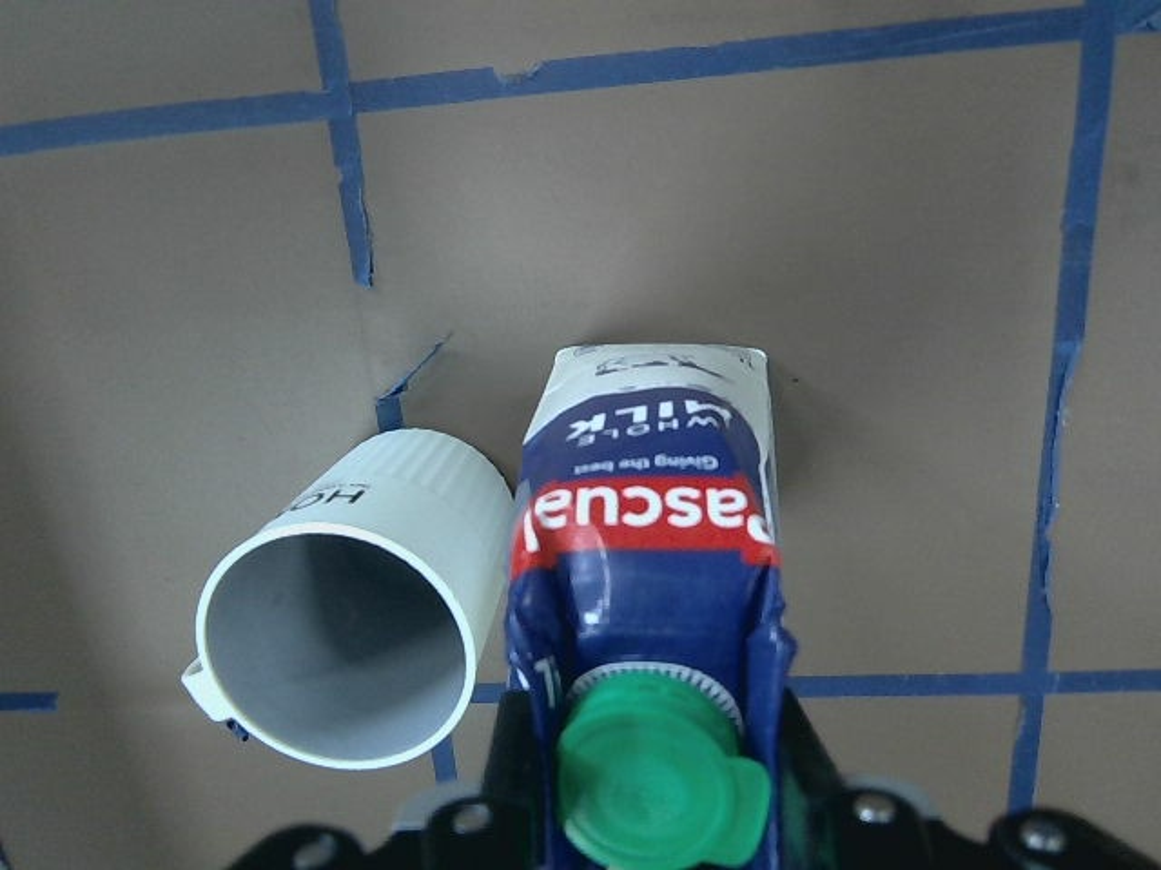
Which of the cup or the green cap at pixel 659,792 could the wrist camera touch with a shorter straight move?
The green cap
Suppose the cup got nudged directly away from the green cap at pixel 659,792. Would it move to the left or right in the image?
Left
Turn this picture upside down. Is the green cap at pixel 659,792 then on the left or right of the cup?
Left
